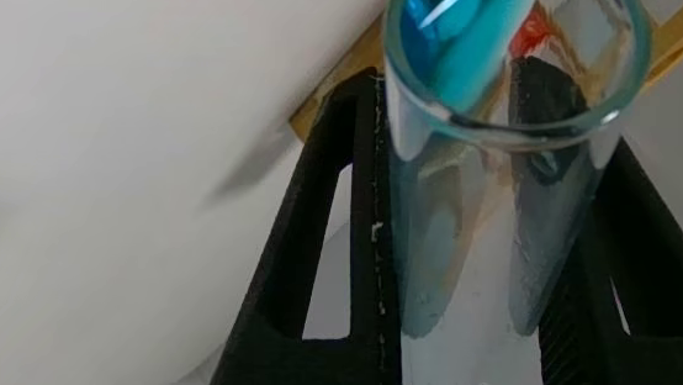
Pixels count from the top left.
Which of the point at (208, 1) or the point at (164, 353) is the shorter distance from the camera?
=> point at (208, 1)
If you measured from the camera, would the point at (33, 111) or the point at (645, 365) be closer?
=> point at (645, 365)
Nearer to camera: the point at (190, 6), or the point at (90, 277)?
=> point at (190, 6)
